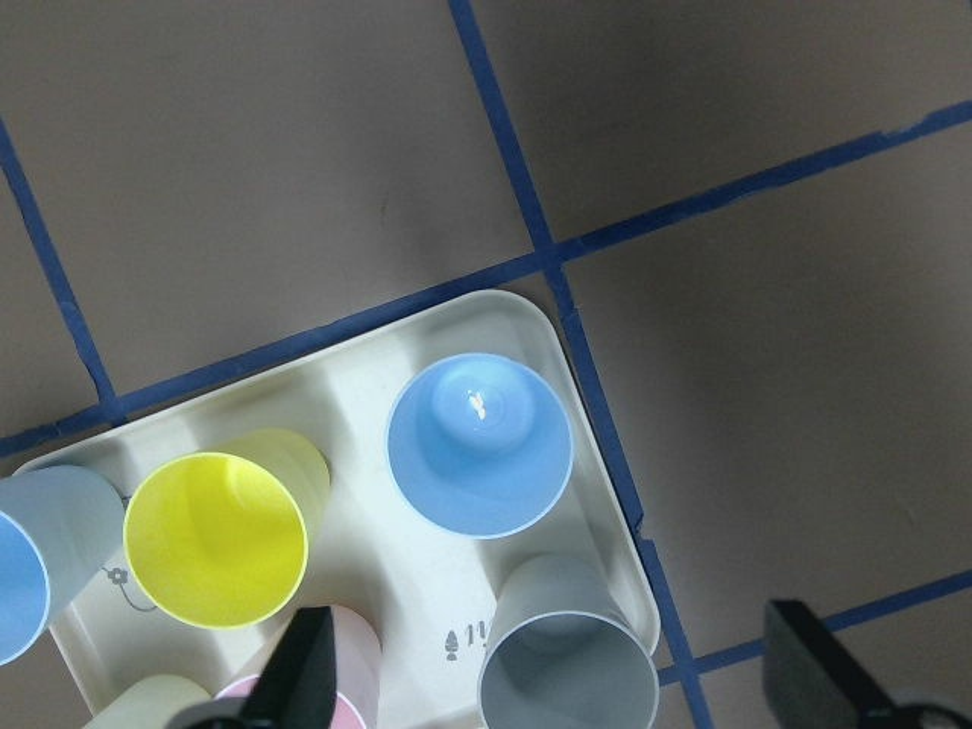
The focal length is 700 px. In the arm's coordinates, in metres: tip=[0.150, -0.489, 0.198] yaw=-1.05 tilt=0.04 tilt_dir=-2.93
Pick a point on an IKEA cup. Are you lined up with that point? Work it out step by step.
IKEA cup: pixel (479, 444)
Going straight down, the gripper lands at: (520, 429)
Offset right in the picture ≈ -0.021 m
Offset up in the picture ≈ -0.009 m
Picture right, in the arm's axes = (cos(yaw), sin(yaw)) = (cos(-1.05), sin(-1.05)) = (0.498, -0.867)
Picture up, in the arm's axes = (-sin(yaw), cos(yaw)) = (0.867, 0.498)
Move = offset right × picture right + offset up × picture up = -0.021 × (0.498, -0.867) + (-0.009) × (0.867, 0.498) = (-0.018, 0.014) m
Goal = tip + move = (0.150, -0.489) + (-0.018, 0.014) = (0.132, -0.475) m
Length of the move = √((-0.018)² + 0.014²) = 0.023 m
Lined up (within 0.02 m)? 0.023 ≥ 0.02, so no
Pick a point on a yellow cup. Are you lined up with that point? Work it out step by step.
Yellow cup: pixel (213, 527)
Going straight down, the gripper lands at: (520, 429)
Offset right in the picture ≈ -0.144 m
Offset up in the picture ≈ -0.040 m
Picture right, in the arm's axes = (cos(yaw), sin(yaw)) = (cos(-1.05), sin(-1.05)) = (0.498, -0.867)
Picture up, in the arm's axes = (-sin(yaw), cos(yaw)) = (0.867, 0.498)
Move = offset right × picture right + offset up × picture up = -0.144 × (0.498, -0.867) + (-0.040) × (0.867, 0.498) = (-0.106, 0.105) m
Goal = tip + move = (0.150, -0.489) + (-0.106, 0.105) = (0.044, -0.384) m
Length of the move = √((-0.106)² + 0.105²) = 0.149 m
Lined up (within 0.02 m)? 0.149 ≥ 0.02, so no
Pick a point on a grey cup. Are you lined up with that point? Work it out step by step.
Grey cup: pixel (565, 669)
Going straight down, the gripper lands at: (520, 429)
Offset right in the picture ≈ 0.021 m
Offset up in the picture ≈ -0.118 m
Picture right, in the arm's axes = (cos(yaw), sin(yaw)) = (cos(-1.05), sin(-1.05)) = (0.498, -0.867)
Picture up, in the arm's axes = (-sin(yaw), cos(yaw)) = (0.867, 0.498)
Move = offset right × picture right + offset up × picture up = 0.021 × (0.498, -0.867) + (-0.118) × (0.867, 0.498) = (-0.092, -0.077) m
Goal = tip + move = (0.150, -0.489) + (-0.092, -0.077) = (0.058, -0.566) m
Length of the move = √((-0.092)² + (-0.077)²) = 0.120 m
Lined up (within 0.02 m)? 0.120 ≥ 0.02, so no
